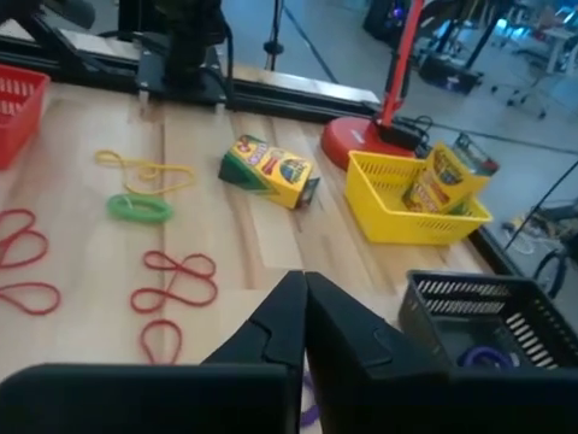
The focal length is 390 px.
<question>Find how much deeper point x=537, y=98 is than point x=326, y=392 in this image. Use cm. Leave out the unit.</question>
<answer>446.5</answer>
<question>Find how much deeper point x=550, y=215 is than point x=308, y=109 in this image. Use cm. Leave out the unit.</question>
<answer>192.0</answer>
<question>Find how much deeper point x=466, y=71 is than point x=76, y=301 in this image. Use cm. Leave out the unit.</question>
<answer>387.2</answer>
<question>Could you estimate how far point x=59, y=320 is from the camera in cm? Leave out the unit.</question>
<answer>27.3</answer>
<question>Distance from point x=308, y=109 to point x=76, y=301 in cm? Leave out the unit.</question>
<answer>46.9</answer>
<question>How distant is point x=326, y=392 from point x=466, y=71 in cm? Leave out the unit.</question>
<answer>474.3</answer>
